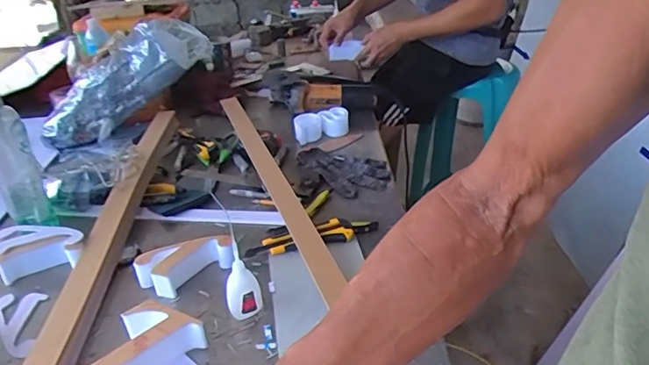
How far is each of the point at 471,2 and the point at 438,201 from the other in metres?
1.19

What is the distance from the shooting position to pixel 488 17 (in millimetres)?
1468

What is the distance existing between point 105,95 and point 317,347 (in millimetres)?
926

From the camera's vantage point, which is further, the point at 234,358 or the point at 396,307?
the point at 234,358

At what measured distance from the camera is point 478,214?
0.37 meters

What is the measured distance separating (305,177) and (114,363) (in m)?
0.49

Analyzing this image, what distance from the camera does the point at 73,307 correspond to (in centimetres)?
67.0

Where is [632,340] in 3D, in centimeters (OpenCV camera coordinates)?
(14.3, 7.3, 24.0)

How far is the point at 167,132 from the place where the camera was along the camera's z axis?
110.3cm

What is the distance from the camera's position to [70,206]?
0.90 meters

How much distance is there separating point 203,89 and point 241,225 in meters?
0.58

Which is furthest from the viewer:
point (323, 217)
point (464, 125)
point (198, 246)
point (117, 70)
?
point (464, 125)

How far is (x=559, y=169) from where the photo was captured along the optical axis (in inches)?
13.21

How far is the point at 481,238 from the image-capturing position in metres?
0.37

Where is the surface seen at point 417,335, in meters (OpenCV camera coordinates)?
(0.065, 0.107, 0.360)

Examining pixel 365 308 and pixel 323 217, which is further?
pixel 323 217

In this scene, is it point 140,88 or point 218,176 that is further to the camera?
point 140,88

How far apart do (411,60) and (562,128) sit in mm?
1250

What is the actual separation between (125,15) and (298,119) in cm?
62.9

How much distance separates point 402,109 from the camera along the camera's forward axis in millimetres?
1538

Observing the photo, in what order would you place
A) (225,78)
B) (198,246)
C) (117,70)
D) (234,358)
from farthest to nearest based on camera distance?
(225,78)
(117,70)
(198,246)
(234,358)

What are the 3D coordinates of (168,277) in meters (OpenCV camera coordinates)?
(-0.210, 0.129, 0.698)

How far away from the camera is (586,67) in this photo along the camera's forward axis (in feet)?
0.92
